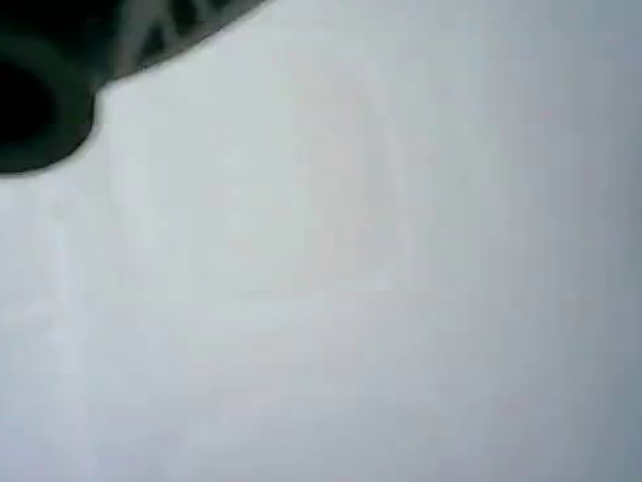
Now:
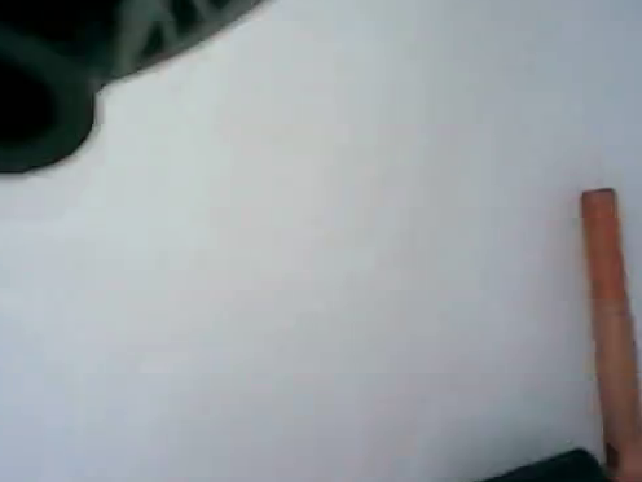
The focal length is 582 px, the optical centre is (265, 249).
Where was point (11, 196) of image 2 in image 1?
out of view
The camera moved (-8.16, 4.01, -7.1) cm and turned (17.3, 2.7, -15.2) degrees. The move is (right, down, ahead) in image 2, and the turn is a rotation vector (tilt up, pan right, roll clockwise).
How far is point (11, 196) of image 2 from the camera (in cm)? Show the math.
Match in image 1: out of view, so can't triangulate
Depth: about 30.0 cm
